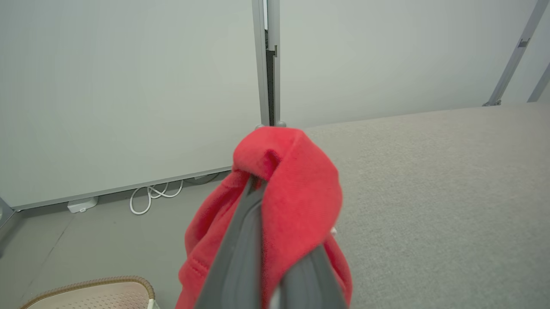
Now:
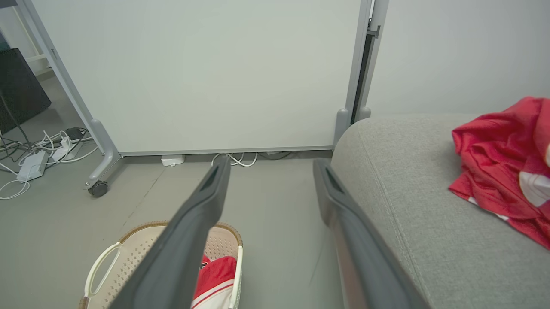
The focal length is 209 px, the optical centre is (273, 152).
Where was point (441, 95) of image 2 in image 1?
[344, 102]
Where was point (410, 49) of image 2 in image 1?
[308, 65]
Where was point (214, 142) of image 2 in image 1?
[128, 177]
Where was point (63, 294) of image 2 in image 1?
out of view
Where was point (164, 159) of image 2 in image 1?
[71, 206]
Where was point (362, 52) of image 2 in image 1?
[266, 71]
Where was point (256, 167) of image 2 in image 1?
[182, 196]
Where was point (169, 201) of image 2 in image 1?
[78, 255]
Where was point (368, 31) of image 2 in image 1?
[267, 51]
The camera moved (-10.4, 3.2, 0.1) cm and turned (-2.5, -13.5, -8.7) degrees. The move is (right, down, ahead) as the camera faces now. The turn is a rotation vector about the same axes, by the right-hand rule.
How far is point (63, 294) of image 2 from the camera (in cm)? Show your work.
Same point in image 1: out of view, so can't triangulate
Estimated depth ~ 51.9 cm
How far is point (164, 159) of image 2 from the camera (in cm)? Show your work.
Same point in image 1: (71, 206)
Lens distortion: too large to triangulate
Estimated depth ~ 92.4 cm
